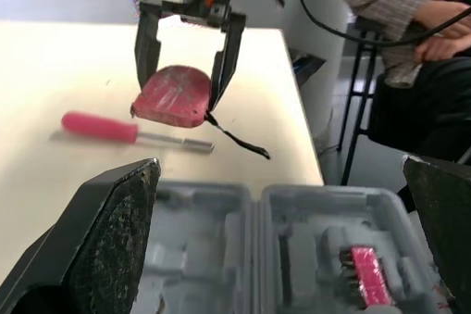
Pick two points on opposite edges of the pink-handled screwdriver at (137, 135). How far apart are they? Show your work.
True size ≈ 17.1 cm
Endpoints: (62, 119), (211, 151)
Apparent size = sqrt((211 - 62)^2 + (151 - 119)^2) = 152 px
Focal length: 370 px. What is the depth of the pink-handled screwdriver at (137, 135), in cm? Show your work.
Depth = focal length * true size / apparent size = 370 * 17.1 / 152 = 41.6 cm
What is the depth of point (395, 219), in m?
0.281
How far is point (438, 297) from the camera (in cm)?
22.4
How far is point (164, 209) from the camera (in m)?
0.299
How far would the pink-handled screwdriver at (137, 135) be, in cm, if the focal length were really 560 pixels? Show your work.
Depth = focal length * true size / apparent size = 560 * 17.1 / 152 = 63.0 cm
